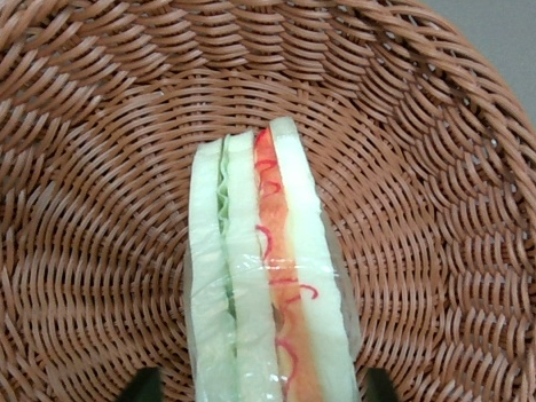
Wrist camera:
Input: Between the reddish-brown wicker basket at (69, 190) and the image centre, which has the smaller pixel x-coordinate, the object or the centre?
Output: The object.
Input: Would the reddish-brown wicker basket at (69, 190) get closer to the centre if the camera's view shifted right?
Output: No.
